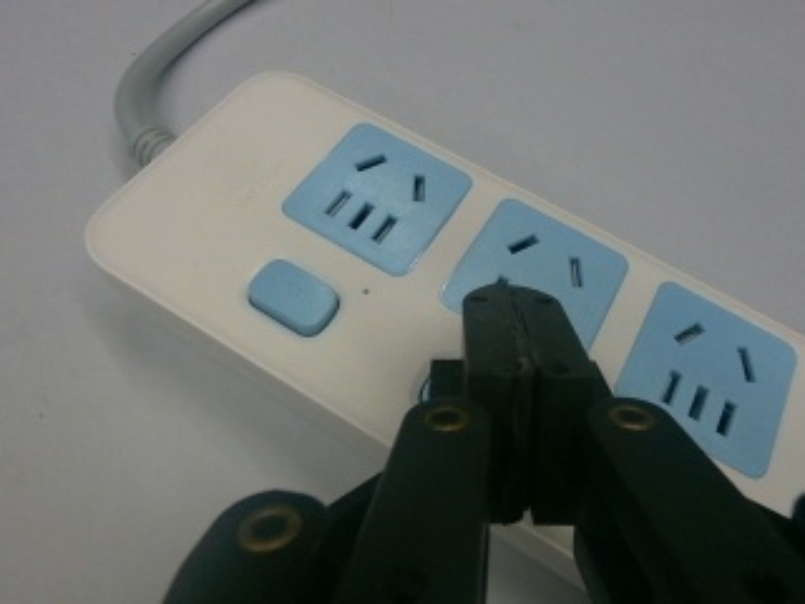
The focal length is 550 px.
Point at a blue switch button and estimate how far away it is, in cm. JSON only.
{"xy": [290, 295], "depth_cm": 11.3}
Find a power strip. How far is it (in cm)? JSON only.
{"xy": [308, 232], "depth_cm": 12.2}
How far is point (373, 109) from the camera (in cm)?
18.1
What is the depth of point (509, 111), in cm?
18.8
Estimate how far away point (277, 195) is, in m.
0.126
